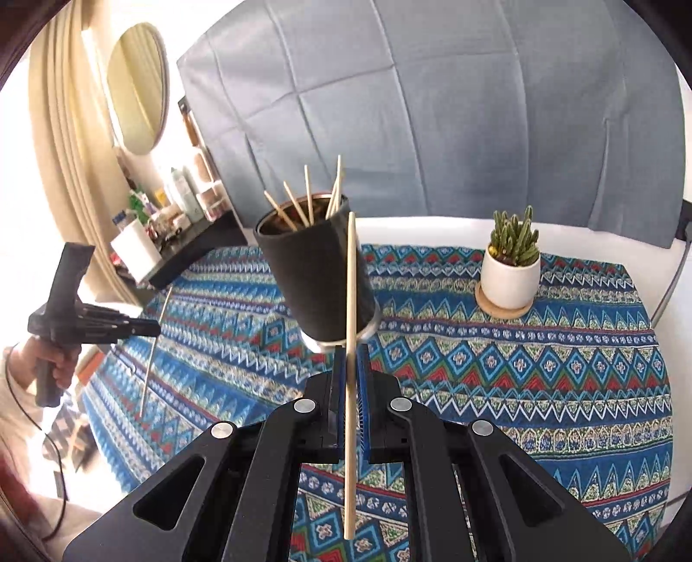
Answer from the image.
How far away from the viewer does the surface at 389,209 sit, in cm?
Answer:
about 53.5 centimeters
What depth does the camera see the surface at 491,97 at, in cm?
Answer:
about 29.3 centimeters
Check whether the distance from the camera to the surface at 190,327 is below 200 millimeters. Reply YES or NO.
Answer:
NO
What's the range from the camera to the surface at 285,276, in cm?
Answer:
about 27.1 centimeters
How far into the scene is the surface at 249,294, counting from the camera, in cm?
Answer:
about 48.1 centimeters
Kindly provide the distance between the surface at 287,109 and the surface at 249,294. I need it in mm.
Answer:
about 392 millimeters
